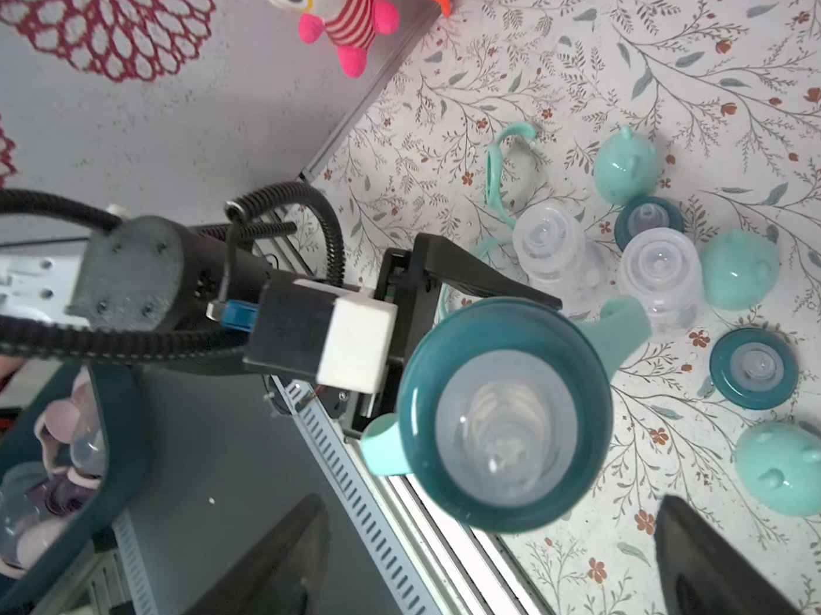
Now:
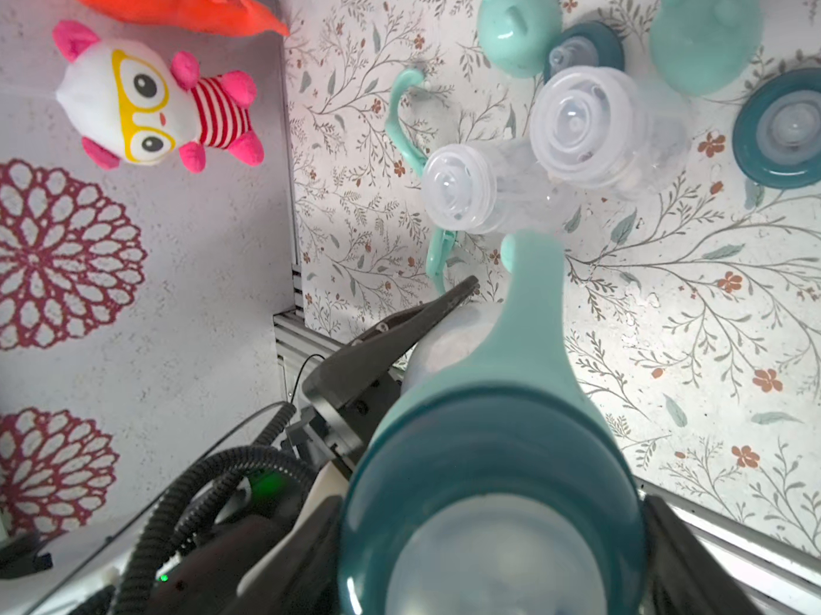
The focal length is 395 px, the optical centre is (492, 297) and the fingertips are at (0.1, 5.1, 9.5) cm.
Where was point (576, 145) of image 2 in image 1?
[652, 277]
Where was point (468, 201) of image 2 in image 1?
[550, 253]
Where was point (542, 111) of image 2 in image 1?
[647, 240]
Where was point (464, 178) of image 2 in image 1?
[557, 236]
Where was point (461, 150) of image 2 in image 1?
[567, 217]
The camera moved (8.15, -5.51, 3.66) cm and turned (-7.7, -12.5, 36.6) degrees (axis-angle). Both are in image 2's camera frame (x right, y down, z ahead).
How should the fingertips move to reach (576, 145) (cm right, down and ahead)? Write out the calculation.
Match in image 1: (652, 277)
Lens distortion: small
Without the rotation = (652, 277) rotated by (7.7, 12.5, -36.6) degrees = (695, 86)
Parallax in x = 695 − 576 = 119 px
Pixels from centre = 695 − 492 = 203 px
Depth = (focal length × move right − pixels from centre × move ahead) / parallax = (395 × 8.15 − 203 × 3.66) / 119 = (3219.25 − 742.98) / 119 = 2476.27 / 119 = 20.8 cm
Right of the camera ≈ 4.4 cm
Down from the camera ≈ -7.4 cm
Offset = (right, down, depth) − fingertips = (4.4, -7.4, 20.8) − (0.1, 5.1, 9.5) = (4.3, -12.5, 11.3) cm
Is that point where the fingertips would close? no
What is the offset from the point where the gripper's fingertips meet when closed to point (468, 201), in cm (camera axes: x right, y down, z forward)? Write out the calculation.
Match in image 1: (550, 253)
Lens distortion: small
Without the rotation = (550, 253) rotated by (7.7, 12.5, -36.6) degrees = (580, 142)
Parallax in x = 580 − 468 = 112 px
Pixels from centre = 580 − 492 = 88 px
Depth = (focal length × move right − pixels from centre × move ahead) / parallax = (395 × 8.15 − 88 × 3.66) / 112 = (3219.25 − 322.08) / 112 = 2897.17 / 112 = 25.9 cm
Right of the camera ≈ -1.6 cm
Down from the camera ≈ -5.8 cm
Offset = (right, down, depth) − fingertips = (-1.6, -5.8, 25.9) − (0.1, 5.1, 9.5) = (-1.7, -10.9, 16.4) cm
Is that point where the fingertips would close? no
